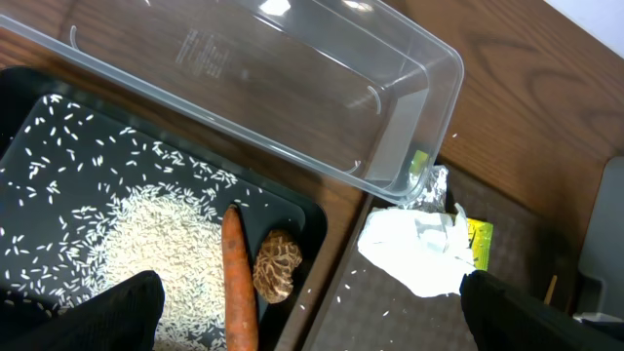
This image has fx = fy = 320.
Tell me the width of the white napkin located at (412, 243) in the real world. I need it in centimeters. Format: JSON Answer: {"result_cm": 10.8}
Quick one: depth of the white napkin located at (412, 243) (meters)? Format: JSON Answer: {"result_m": 0.309}
